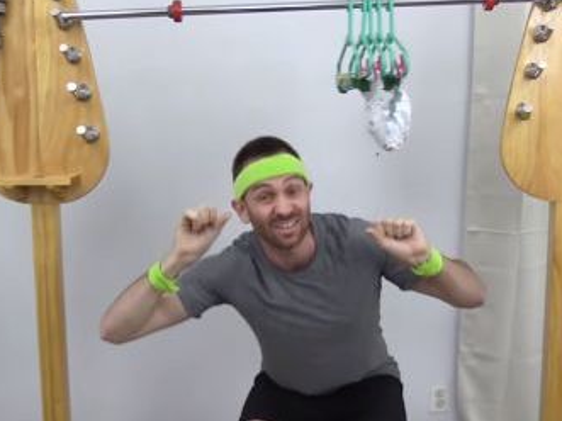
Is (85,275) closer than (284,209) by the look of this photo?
No

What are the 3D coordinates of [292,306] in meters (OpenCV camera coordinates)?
(0.02, 0.19, 1.49)

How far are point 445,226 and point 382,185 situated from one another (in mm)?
200

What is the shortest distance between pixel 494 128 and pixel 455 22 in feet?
0.93

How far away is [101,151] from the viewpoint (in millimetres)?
1496

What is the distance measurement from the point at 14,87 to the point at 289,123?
695 millimetres

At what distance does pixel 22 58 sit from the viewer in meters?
1.46

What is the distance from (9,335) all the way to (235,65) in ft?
3.11

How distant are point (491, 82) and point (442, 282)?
608 millimetres

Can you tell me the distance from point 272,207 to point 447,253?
0.71m

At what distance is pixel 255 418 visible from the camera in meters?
1.53

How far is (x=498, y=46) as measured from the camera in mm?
1801

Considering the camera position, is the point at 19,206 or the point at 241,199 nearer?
the point at 241,199

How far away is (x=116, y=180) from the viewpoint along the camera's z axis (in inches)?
76.2

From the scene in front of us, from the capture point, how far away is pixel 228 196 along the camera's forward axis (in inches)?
76.1

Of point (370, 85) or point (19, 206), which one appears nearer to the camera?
point (370, 85)

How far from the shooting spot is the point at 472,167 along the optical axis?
6.09 ft

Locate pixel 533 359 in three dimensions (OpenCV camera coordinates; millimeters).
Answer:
(655, 384, 1896)

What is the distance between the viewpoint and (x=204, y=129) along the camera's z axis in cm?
191

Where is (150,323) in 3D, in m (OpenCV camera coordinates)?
(-0.26, 0.23, 1.48)

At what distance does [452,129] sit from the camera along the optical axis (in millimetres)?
1894
